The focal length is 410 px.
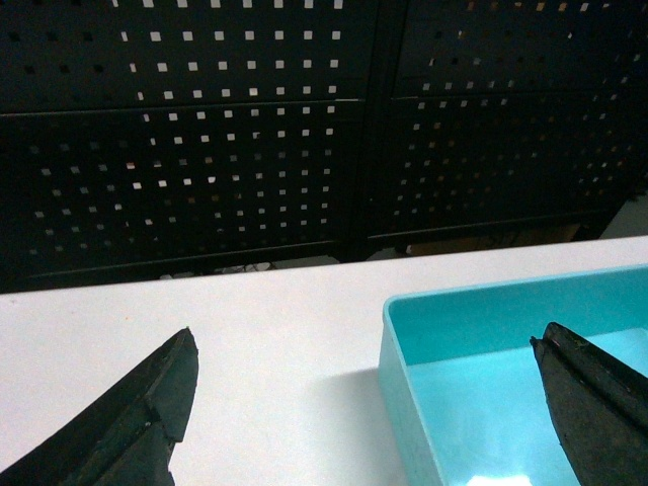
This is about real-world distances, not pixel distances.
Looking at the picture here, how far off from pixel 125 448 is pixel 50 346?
37.7cm

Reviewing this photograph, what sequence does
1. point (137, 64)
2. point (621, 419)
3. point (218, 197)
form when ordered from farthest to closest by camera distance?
point (218, 197), point (137, 64), point (621, 419)

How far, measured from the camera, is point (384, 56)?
0.57 meters

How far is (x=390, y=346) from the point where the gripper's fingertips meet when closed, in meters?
0.20

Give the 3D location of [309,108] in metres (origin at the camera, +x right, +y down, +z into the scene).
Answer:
(-0.037, -0.212, 0.599)

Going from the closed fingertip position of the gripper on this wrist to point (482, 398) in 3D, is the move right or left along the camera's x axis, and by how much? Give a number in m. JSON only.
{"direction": "right", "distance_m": 0.117}

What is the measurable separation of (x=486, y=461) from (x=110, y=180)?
1.948 ft

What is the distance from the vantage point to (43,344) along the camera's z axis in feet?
1.22

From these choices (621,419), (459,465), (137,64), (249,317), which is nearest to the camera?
(621,419)

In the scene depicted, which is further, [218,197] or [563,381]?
[218,197]

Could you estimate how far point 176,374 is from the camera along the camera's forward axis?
87mm

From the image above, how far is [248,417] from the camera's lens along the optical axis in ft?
1.10

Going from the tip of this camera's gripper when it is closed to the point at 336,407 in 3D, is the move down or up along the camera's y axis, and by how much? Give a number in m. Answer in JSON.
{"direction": "down", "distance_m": 0.106}

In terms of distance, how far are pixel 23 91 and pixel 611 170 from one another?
1.01m

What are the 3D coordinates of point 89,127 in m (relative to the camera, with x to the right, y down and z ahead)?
(-0.327, -0.170, 0.545)

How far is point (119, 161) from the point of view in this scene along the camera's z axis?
58.7cm

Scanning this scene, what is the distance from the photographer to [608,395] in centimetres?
7.8

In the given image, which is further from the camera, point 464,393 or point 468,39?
point 468,39

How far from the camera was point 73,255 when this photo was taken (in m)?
0.67

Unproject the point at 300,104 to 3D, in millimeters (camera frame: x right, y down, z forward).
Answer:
(-49, -215, 591)

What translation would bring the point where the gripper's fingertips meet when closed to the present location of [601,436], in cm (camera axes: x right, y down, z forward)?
(4.3, 1.3, -2.1)

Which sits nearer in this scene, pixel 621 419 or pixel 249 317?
pixel 621 419

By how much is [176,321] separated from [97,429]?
368 mm

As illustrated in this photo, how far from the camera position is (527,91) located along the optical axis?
2.193ft

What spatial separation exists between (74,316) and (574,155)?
2.814 feet

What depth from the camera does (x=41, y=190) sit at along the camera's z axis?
23.15 inches

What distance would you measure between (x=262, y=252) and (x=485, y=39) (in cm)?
49.6
